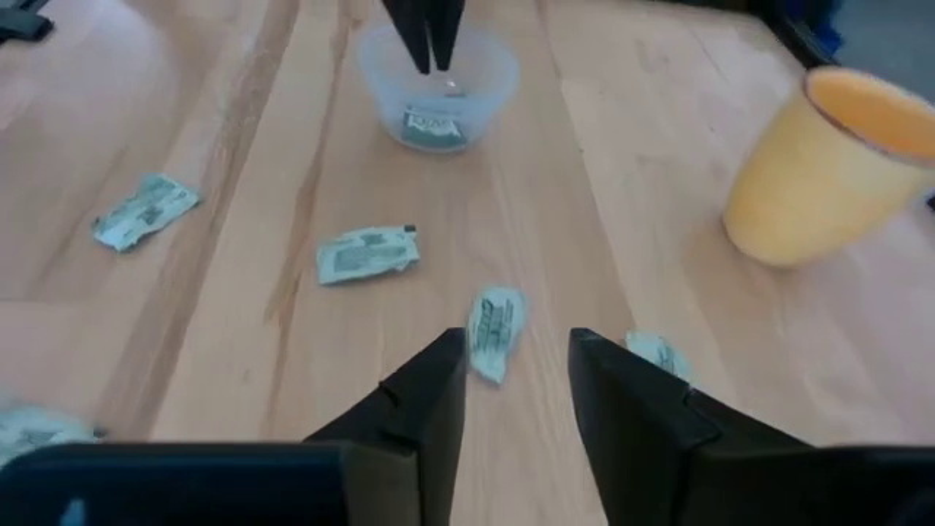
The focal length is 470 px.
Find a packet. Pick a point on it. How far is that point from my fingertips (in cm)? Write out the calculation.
Where the fingertips would meet: at (517, 346), depth ~ 10.9 cm
Packet: at (497, 325), depth ~ 25.2 cm
Ahead = object depth - fingertip depth = 25.2 - 10.9 = 14.3 cm
Right of the fingertips ~ 0.3 cm
Down from the fingertips ~ 1.3 cm
Total distance = sqrt(ahead**2 + right**2 + down**2) = sqrt(14.3**2 + 0.3**2 + 1.3**2) = 14.4 cm
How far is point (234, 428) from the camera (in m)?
0.201
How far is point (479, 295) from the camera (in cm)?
26.2
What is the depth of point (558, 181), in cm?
33.6
